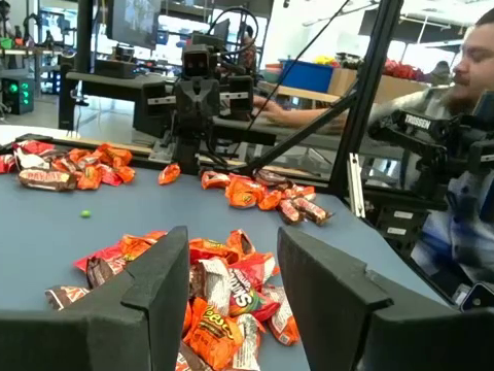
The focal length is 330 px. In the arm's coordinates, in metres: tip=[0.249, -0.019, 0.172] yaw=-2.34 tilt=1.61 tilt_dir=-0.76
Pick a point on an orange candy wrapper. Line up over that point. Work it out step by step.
Orange candy wrapper: pixel (215, 339)
Going straight down, the gripper lands: below the picture
Offset right in the picture ≈ 0.023 m
Offset up in the picture ≈ 0.126 m
Picture right, in the arm's axes = (cos(yaw), sin(yaw)) = (cos(-2.34), sin(-2.34)) = (-0.696, -0.718)
Picture up, in the arm's axes = (-sin(yaw), cos(yaw)) = (0.718, -0.696)
Move = offset right * picture right + offset up * picture up = 0.023 * (-0.696, -0.718) + 0.126 * (0.718, -0.696) = (0.074, -0.104) m
New position = tip + move = (0.249, -0.019) + (0.074, -0.104) = (0.323, -0.123) m
Distance to move = sqrt(0.074^2 + (-0.104)^2) = 0.128 m
Lined up already (within 0.02 m)? 0.128 >= 0.02, so no
